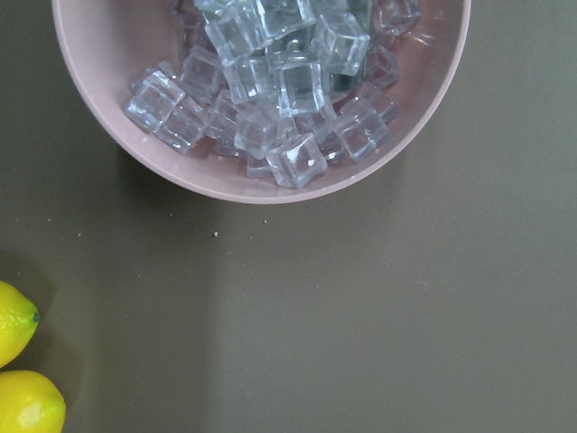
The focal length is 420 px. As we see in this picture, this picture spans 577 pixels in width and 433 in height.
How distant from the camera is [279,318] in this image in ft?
1.03

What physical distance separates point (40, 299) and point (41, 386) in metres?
0.06

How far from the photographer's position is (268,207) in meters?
0.30

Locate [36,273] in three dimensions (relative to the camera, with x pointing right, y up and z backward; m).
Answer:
(-0.187, -0.043, -0.307)

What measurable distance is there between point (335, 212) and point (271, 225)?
0.05 metres

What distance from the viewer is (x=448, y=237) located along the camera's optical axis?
1.018 feet

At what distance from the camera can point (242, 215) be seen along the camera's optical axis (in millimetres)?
305

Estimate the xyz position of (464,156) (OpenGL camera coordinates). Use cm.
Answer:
(12.8, 4.3, -30.5)

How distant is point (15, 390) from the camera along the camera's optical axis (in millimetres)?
282

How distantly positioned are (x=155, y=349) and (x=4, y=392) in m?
0.10

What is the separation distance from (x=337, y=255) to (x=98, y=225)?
0.18 m

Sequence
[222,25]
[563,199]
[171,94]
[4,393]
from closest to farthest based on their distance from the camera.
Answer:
[222,25] → [171,94] → [4,393] → [563,199]

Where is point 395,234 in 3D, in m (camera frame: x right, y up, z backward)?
(0.078, -0.014, -0.309)

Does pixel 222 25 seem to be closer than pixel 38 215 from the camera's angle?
Yes

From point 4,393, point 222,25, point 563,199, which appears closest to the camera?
point 222,25

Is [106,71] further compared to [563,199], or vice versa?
[563,199]

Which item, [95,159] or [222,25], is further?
[95,159]

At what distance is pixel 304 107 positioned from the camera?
216 millimetres

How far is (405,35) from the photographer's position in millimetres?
253

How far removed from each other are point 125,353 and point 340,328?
0.16 meters

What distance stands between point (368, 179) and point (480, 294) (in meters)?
0.12

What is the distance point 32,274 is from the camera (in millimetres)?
307

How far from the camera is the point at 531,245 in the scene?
0.31 meters
